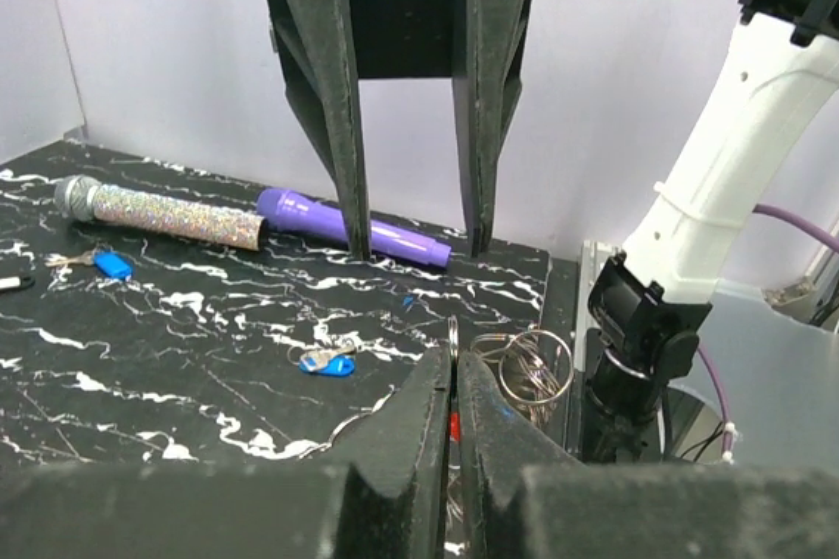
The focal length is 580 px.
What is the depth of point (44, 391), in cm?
45.4
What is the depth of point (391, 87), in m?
0.696
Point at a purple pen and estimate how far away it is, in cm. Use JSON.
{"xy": [286, 210], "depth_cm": 66.5}
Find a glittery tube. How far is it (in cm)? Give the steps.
Pixel: (139, 210)
Edges: (92, 200), (260, 233)
Apparent size = √((260 - 92)² + (233 - 200)²) = 171 px
Actual size ≈ 18.7 cm
Distance from the camera = focal length · actual size / apparent size = 580 · 18.7 / 171 = 63.4 cm
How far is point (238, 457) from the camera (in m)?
0.432
